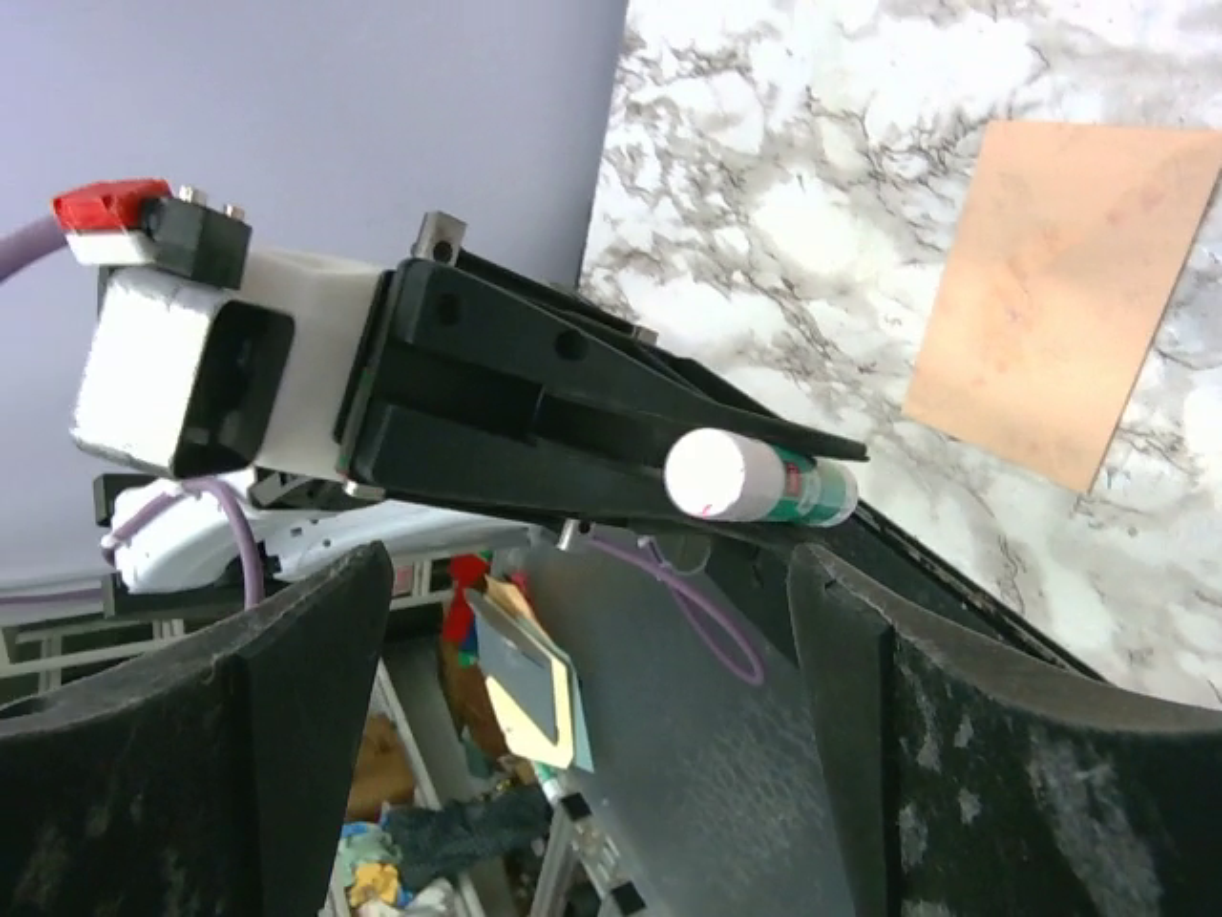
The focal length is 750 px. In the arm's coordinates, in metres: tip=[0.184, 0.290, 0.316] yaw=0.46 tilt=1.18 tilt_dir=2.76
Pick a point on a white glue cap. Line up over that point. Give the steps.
White glue cap: pixel (722, 476)
Where the gripper would land: (746, 537)
Gap right in the picture ~ 0.003 m
Gap up in the picture ~ 0.015 m
Picture right, in the arm's axes = (cos(yaw), sin(yaw)) = (cos(0.46), sin(0.46)) = (0.896, 0.444)
Picture up, in the arm's axes = (-sin(yaw), cos(yaw)) = (-0.444, 0.896)
Move = gap right * picture right + gap up * picture up = 0.003 * (0.896, 0.444) + 0.015 * (-0.444, 0.896) = (-0.004, 0.015) m
New position = tip + move = (0.184, 0.290) + (-0.004, 0.015) = (0.180, 0.305) m
Distance to move = sqrt((-0.004)**2 + 0.015**2) = 0.016 m
Lined up before moving (within 0.02 m)? 0.016 < 0.02, so yes
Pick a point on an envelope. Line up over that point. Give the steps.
Envelope: pixel (1079, 220)
Where the gripper would land: (746, 537)
Gap right in the picture ~ -0.063 m (measured parallel to the ground, though from here the point appears right of the landing spot)
Gap up in the picture ~ 0.108 m
Picture right, in the arm's axes = (cos(yaw), sin(yaw)) = (cos(0.46), sin(0.46)) = (0.896, 0.444)
Picture up, in the arm's axes = (-sin(yaw), cos(yaw)) = (-0.444, 0.896)
Move = gap right * picture right + gap up * picture up = -0.063 * (0.896, 0.444) + 0.108 * (-0.444, 0.896) = (-0.104, 0.069) m
New position = tip + move = (0.184, 0.290) + (-0.104, 0.069) = (0.080, 0.359) m
Distance to move = sqrt((-0.104)**2 + 0.069**2) = 0.125 m
Lined up before moving (within 0.02 m)? 0.125 >= 0.02, so no
